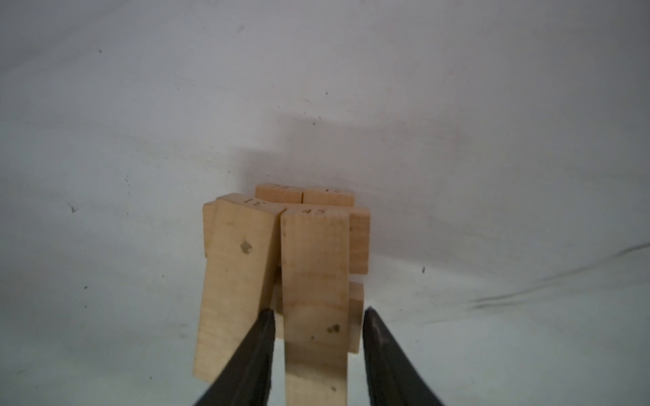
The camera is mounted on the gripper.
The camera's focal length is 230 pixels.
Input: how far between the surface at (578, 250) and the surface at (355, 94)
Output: approximately 4.9 in
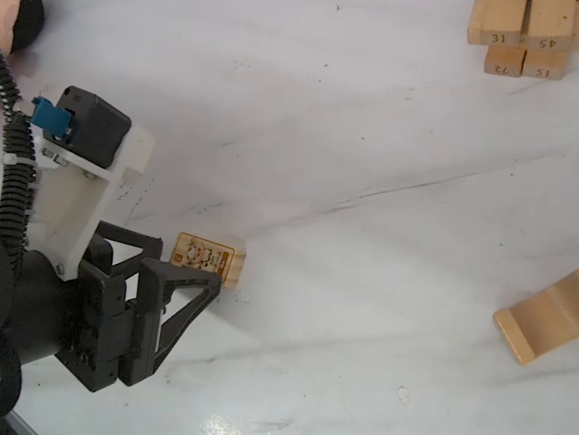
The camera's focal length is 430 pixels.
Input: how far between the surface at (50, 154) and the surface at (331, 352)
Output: approximately 8.1 in
